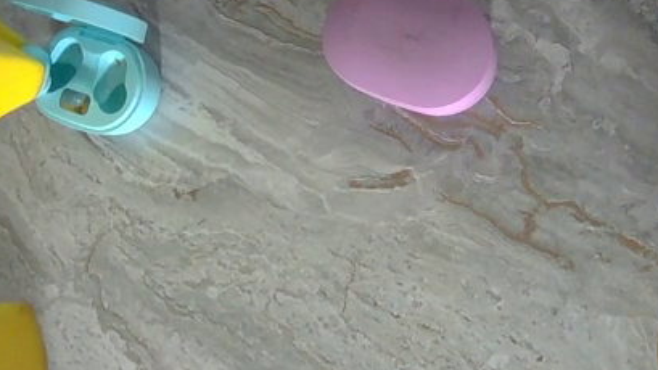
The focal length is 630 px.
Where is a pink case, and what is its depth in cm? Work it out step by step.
Position in the image: (411, 42)
Endpoints: (327, 20), (496, 68)
Size in the image = √((496 - 327)² + (68 - 20)²) = 176 px
Physical size ≈ 5.9 cm
Depth = focal length · physical size / size in the image = 630 · 5.9 / 176 = 21.1 cm
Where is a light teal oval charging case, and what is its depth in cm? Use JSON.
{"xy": [103, 87], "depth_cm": 25.4}
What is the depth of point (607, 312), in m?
0.194
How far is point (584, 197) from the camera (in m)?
0.202
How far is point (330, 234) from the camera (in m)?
0.228
